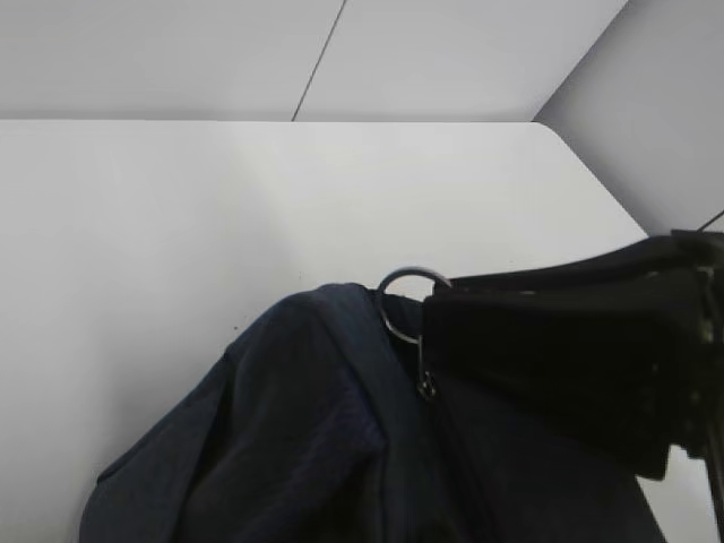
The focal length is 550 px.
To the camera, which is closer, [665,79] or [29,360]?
[29,360]

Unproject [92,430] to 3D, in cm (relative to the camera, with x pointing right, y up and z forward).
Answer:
(-13.7, -9.0, 28.4)

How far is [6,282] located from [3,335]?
33mm

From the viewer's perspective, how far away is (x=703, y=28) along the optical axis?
23.13 inches

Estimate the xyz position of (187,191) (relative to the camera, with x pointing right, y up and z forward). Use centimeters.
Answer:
(-12.5, 4.4, 39.9)

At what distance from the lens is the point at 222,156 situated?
434mm

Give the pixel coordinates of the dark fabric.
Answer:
(307, 454)

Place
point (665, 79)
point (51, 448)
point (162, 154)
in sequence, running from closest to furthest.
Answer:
point (51, 448) → point (162, 154) → point (665, 79)

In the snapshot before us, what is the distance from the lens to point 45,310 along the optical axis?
31.2 cm

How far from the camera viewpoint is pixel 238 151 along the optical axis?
1.459ft

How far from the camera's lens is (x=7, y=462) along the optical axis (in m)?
0.26

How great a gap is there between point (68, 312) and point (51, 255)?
0.04 meters

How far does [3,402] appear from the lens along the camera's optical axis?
0.28 metres

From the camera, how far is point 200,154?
0.42 meters

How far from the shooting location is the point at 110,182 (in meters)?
0.37

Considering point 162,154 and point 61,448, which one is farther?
point 162,154

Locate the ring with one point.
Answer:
(413,273)

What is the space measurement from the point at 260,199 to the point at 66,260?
14.2 centimetres

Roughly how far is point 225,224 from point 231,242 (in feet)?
0.05
